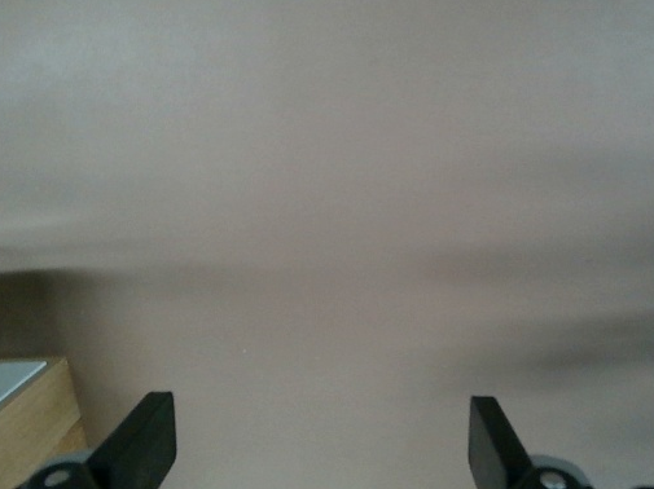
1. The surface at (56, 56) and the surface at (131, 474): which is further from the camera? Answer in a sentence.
In this photo, of the surface at (56, 56) and the surface at (131, 474), the more distant one is the surface at (56, 56).
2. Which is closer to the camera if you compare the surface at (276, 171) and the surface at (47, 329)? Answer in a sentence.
Looking at the surface at (276, 171) and the surface at (47, 329), the camera sits closer to the surface at (276, 171).
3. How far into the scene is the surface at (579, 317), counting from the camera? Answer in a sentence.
From the lens, the surface at (579, 317) is about 48.5 cm away.
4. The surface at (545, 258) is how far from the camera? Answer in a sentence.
The depth of the surface at (545, 258) is 47.0 cm.
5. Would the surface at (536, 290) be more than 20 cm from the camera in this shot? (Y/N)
Y
